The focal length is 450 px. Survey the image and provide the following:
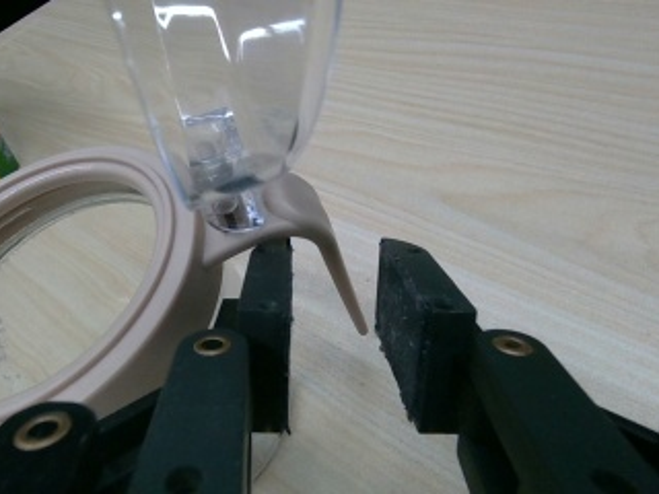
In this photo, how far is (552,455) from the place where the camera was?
2.05 inches

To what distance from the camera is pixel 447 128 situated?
23.5 centimetres

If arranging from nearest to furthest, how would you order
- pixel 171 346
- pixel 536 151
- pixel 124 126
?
1. pixel 171 346
2. pixel 536 151
3. pixel 124 126

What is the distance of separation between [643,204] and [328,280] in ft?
0.43

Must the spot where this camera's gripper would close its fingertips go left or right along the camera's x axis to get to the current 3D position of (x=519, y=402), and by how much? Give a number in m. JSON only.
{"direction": "right", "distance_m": 0.025}

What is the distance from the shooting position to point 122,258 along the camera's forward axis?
218 millimetres

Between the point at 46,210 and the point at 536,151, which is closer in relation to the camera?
the point at 46,210

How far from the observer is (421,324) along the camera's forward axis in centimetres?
7.6

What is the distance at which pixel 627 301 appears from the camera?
16.6 centimetres

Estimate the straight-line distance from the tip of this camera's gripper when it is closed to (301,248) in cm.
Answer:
9.2

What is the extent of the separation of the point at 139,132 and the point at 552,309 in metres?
0.25

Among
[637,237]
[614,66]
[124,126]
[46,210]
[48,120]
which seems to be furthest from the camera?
[48,120]

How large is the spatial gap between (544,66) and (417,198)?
11.6cm

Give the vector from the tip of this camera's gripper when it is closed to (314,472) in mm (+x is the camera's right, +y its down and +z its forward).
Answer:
(-5, 68, 34)

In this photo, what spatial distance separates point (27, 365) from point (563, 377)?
0.21m

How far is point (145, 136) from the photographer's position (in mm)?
279

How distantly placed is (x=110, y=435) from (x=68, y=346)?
158 millimetres

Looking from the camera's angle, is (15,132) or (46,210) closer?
(46,210)

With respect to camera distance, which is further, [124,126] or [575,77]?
[124,126]

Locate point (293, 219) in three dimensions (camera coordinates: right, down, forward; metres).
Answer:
(-0.006, -0.005, 0.077)

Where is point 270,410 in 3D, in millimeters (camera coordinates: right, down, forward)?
(-10, 28, 76)

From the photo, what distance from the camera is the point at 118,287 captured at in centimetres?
20.7

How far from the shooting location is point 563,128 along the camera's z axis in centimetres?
22.2

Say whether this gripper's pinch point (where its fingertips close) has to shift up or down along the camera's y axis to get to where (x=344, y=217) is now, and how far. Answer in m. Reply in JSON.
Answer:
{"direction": "up", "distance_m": 0.020}

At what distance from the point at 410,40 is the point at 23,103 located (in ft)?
0.98

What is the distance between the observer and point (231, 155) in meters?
0.07

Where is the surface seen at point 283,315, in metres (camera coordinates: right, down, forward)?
(-0.008, 0.011, 0.071)
